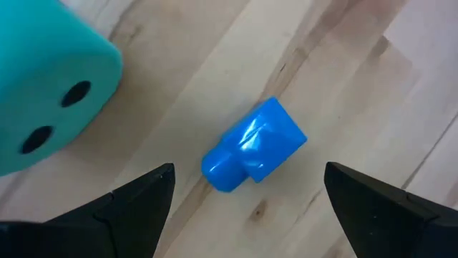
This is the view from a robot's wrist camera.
**Question:** To pick up the blue block, how wide is it across? No need to be exact.
**Answer:** 3 cm

**Question:** Please tell me the depth of the blue block as seen from the camera. No need to be exact.
**Answer:** 13 cm

**Question:** What is the distance between the teal die seen at (43, 79) and the blue block seen at (255, 155), measured point to point? No need to be exact.
**Answer:** 10 cm

